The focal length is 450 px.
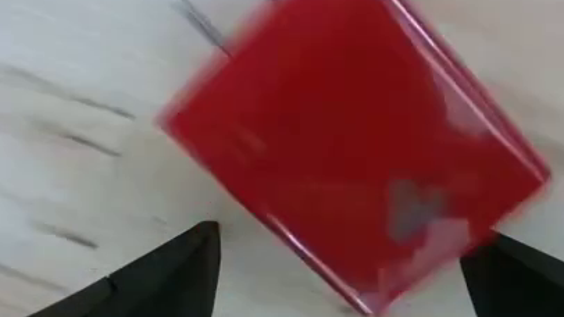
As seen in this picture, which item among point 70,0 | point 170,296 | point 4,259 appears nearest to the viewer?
point 170,296

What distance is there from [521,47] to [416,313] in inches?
2.73

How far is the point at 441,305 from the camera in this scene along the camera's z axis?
114mm

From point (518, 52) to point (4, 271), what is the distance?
0.14m

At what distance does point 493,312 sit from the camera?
0.293ft

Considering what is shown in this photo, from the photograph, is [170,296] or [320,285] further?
[320,285]

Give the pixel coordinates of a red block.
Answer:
(353,121)

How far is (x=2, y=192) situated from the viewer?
0.12 metres

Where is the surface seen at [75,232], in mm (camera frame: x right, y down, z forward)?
(-53, 19, 118)

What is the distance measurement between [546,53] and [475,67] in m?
0.01

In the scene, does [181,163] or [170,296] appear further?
[181,163]

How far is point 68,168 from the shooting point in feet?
0.37

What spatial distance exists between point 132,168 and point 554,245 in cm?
10.5

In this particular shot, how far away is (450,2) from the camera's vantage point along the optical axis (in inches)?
3.65

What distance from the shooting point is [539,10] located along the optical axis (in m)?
0.09

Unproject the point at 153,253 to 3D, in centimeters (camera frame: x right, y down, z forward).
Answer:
(-2.4, 1.8, 8.6)

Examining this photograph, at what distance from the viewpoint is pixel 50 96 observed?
0.353 ft

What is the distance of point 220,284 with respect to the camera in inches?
4.66
